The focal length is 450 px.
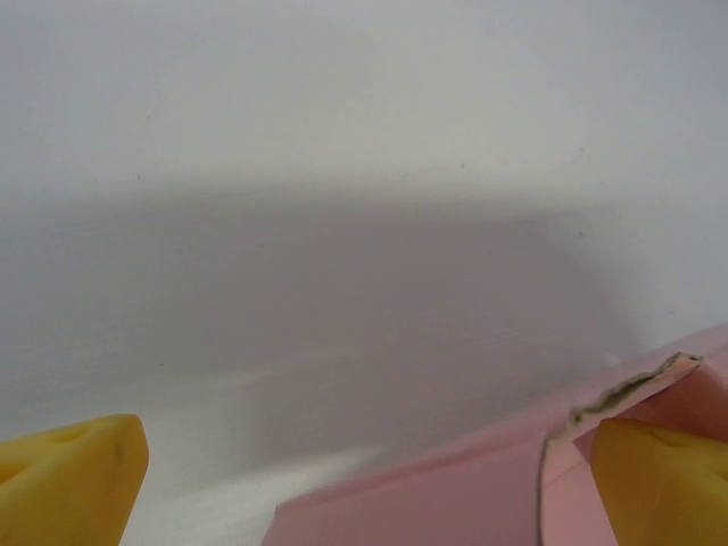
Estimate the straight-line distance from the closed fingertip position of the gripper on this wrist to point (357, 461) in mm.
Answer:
130

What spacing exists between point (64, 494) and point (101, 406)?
0.133 meters

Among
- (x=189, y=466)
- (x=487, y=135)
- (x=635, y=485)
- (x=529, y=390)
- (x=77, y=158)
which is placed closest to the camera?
(x=635, y=485)

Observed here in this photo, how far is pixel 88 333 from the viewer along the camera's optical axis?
195 mm

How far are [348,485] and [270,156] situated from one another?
177 mm

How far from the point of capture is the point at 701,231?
348 mm

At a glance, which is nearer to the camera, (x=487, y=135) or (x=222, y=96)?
(x=222, y=96)

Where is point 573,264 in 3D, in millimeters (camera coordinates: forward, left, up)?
(296, -143, 6)

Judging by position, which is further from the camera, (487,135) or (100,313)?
(487,135)

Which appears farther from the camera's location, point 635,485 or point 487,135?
point 487,135

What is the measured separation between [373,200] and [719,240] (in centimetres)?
29.1

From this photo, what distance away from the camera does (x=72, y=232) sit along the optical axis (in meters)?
0.208

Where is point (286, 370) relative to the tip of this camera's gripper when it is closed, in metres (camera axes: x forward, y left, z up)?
(0.122, 0.038, -0.012)

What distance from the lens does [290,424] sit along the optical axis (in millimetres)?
208

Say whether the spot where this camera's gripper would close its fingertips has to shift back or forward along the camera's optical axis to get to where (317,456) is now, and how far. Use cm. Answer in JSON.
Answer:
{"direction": "forward", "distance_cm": 11.3}

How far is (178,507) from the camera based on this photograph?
18.3 cm

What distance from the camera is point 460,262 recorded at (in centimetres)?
26.9

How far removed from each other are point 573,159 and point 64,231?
12.97 inches

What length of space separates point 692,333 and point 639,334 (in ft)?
0.160

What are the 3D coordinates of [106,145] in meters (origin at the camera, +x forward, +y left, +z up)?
(0.227, 0.130, 0.066)

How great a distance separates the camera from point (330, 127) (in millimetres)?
273

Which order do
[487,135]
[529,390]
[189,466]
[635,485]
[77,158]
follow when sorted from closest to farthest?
[635,485] < [189,466] < [77,158] < [529,390] < [487,135]

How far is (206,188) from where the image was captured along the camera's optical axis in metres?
0.235

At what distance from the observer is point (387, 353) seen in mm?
234

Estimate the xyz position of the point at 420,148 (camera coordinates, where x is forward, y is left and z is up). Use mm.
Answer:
(289, -39, 81)

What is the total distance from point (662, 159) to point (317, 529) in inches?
14.87

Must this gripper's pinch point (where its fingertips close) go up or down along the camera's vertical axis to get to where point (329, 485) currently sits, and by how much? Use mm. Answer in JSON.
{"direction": "down", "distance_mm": 63}
